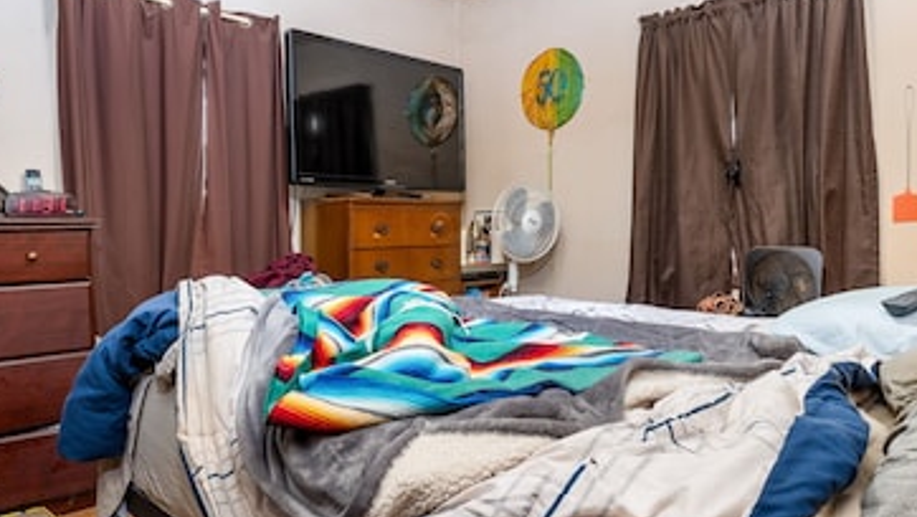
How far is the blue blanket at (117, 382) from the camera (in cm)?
153.4
